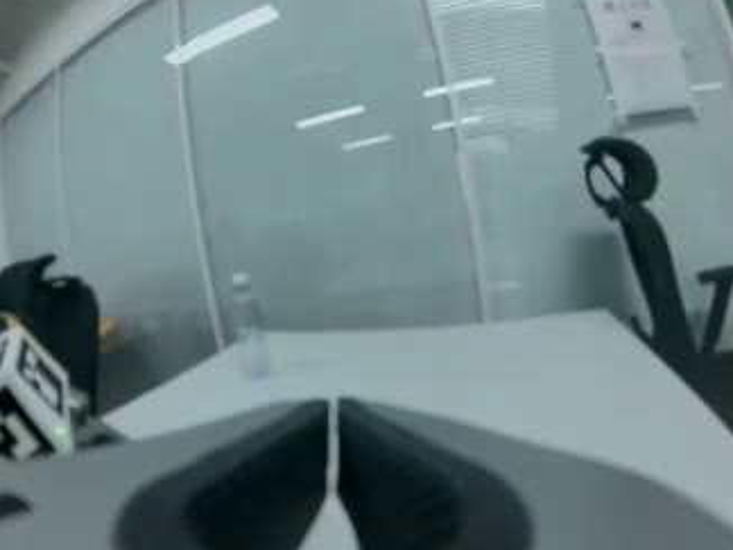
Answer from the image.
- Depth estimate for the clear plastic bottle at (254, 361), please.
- 0.706 meters
